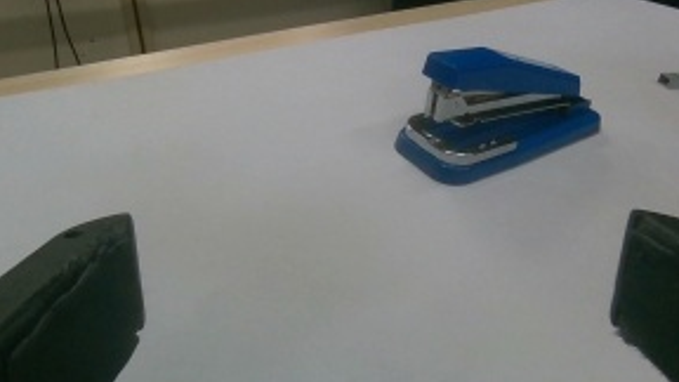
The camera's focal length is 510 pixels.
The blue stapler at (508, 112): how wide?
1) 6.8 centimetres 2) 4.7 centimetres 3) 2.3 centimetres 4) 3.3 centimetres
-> 1
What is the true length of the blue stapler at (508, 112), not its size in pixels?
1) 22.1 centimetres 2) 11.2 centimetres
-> 2
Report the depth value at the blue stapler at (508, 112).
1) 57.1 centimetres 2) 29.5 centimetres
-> 2
